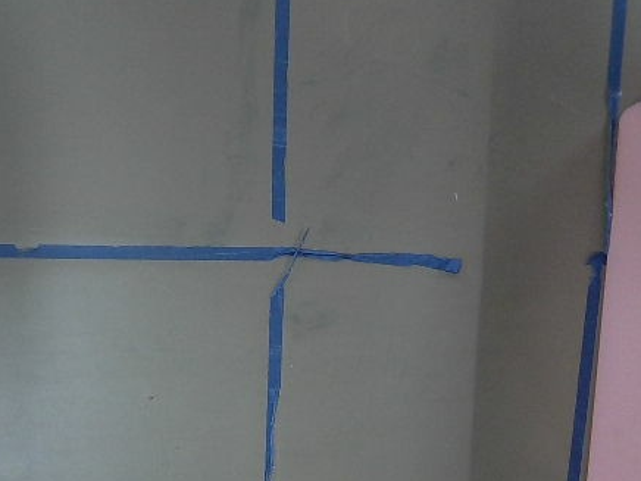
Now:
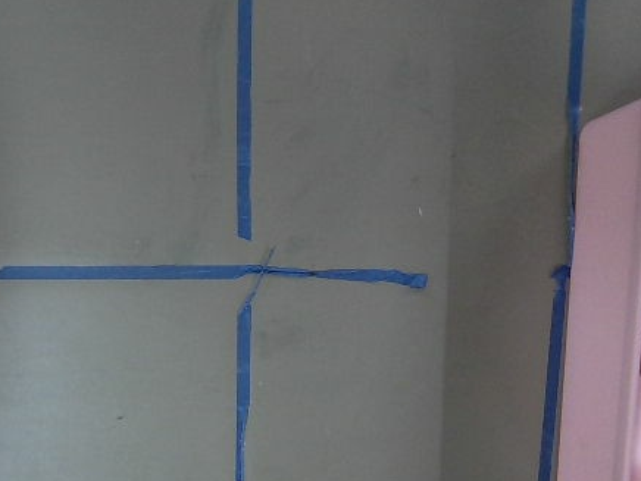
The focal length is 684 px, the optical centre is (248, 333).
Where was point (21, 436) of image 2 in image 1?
[53, 414]
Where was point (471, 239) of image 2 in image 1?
[507, 223]
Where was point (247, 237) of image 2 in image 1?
[281, 219]
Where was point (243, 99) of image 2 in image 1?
[280, 79]
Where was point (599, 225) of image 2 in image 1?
[638, 211]
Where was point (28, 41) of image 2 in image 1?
[66, 20]
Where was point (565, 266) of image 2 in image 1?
[601, 253]
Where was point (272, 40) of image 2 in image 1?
[310, 20]
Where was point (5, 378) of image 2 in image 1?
[38, 357]
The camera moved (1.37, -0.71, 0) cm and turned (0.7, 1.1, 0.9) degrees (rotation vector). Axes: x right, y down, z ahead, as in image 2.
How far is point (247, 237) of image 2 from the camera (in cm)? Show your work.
Same point in image 1: (281, 219)
Lens distortion: small
With the camera's turn undone = (281, 219) rotated by (-0.7, -1.1, -0.9) degrees = (266, 227)
Shift in x = 266 - 247 = 19 px
Pixels from centre = 266 - 248 = 18 px
Depth = (focal length · move right - pixels from centre · move ahead) / shift = (684 · 1.37 - 18 · 0) / 19 = (937.08 - 0) / 19 = 937.08 / 19 = 49.3 cm
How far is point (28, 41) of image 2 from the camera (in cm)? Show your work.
Same point in image 1: (66, 20)
Lens distortion: small
With the camera's turn undone = (66, 20) rotated by (-0.7, -1.1, -0.9) degrees = (48, 31)
Shift in x = 48 - 28 = 20 px
Pixels from centre = 48 - 248 = -200 px
Depth = (focal length · move right - pixels from centre · move ahead) / shift = (684 · 1.37 - (-200) · 0) / 20 = (937.08 - 0) / 20 = 937.08 / 20 = 46.9 cm
